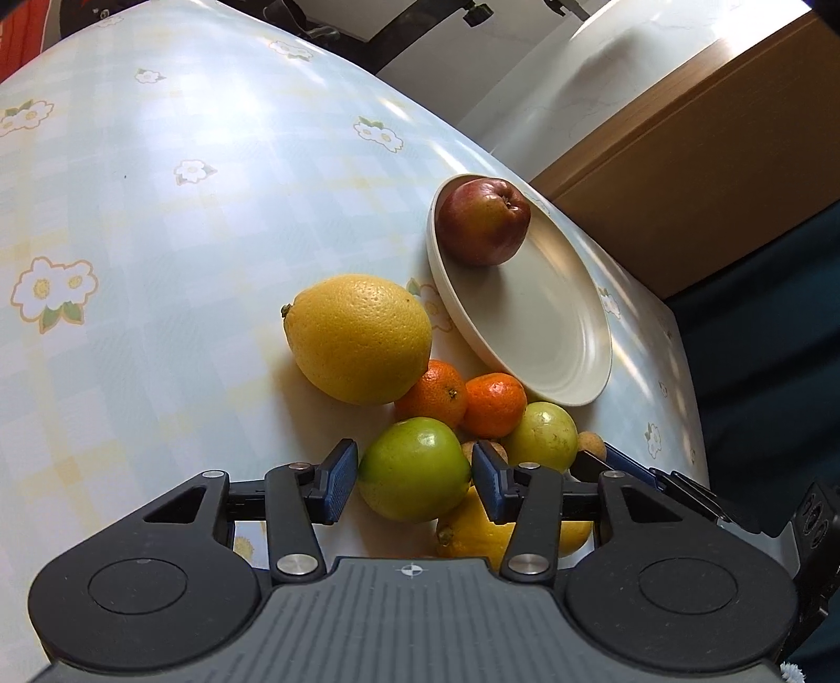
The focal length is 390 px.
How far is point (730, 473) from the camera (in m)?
0.473
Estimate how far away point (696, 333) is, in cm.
58.6
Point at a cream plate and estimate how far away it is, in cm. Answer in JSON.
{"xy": [532, 316], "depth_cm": 29.3}
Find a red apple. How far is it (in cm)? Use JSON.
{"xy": [482, 221], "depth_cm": 23.0}
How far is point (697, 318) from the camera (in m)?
0.580
